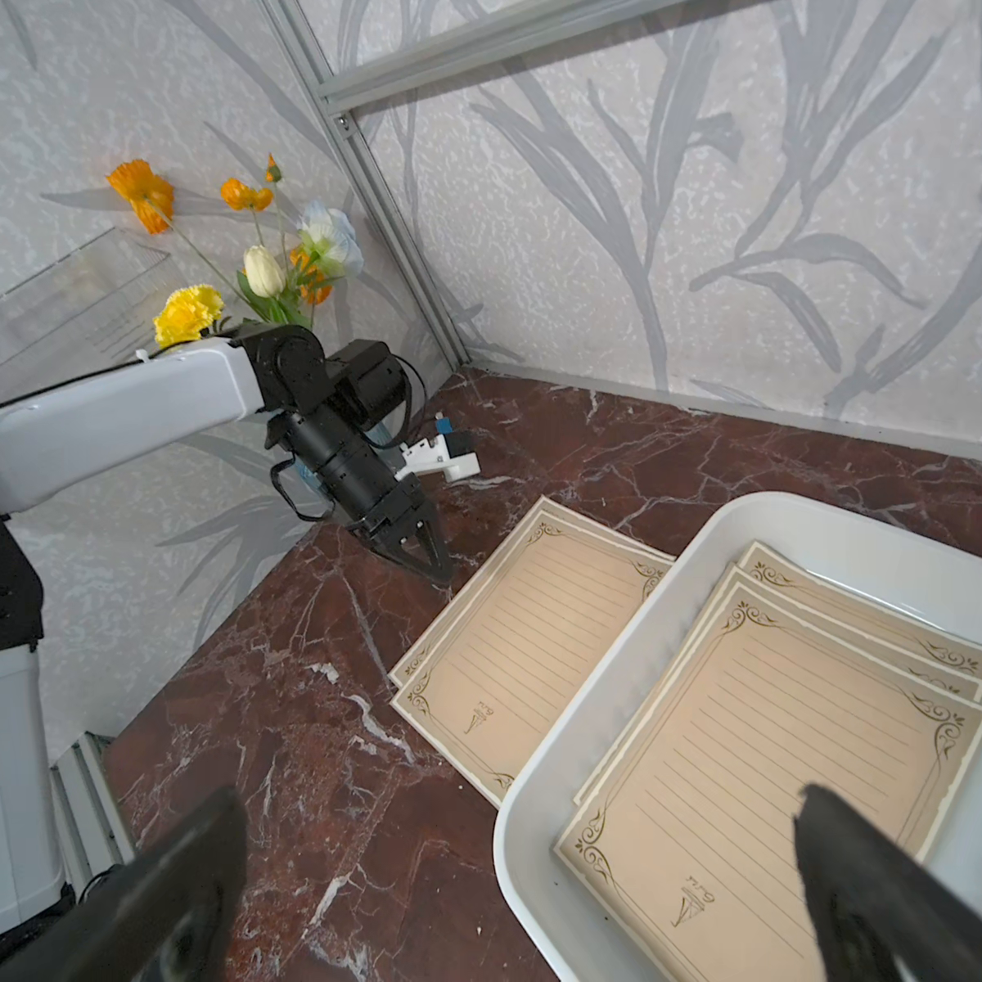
Distance from the fingertips to the paper near 483,697: 44.9 cm.
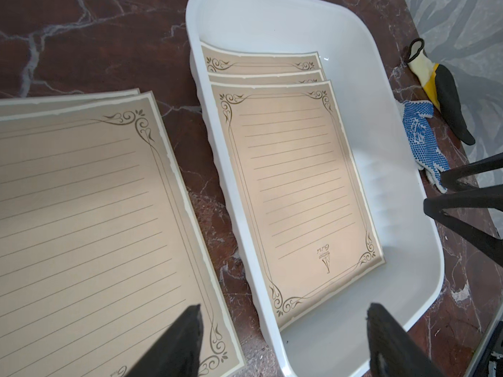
Distance from the fingertips to the stationery paper near 222,61: 26.3 cm.
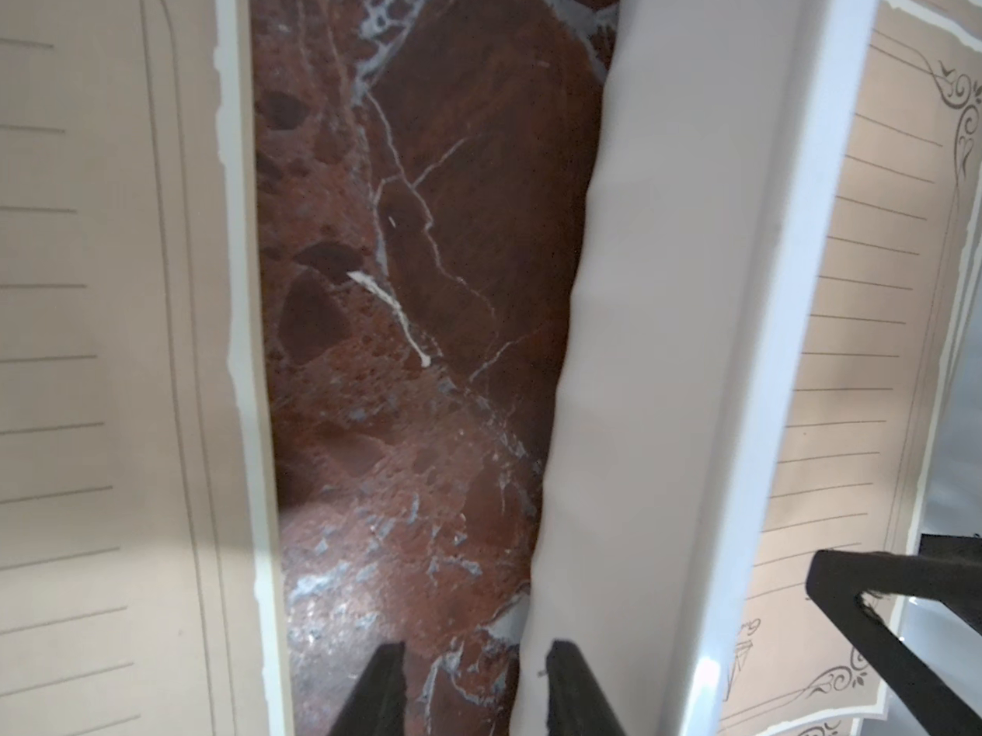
Distance from the fingertips to the paper near 1,646: 8.9 cm.
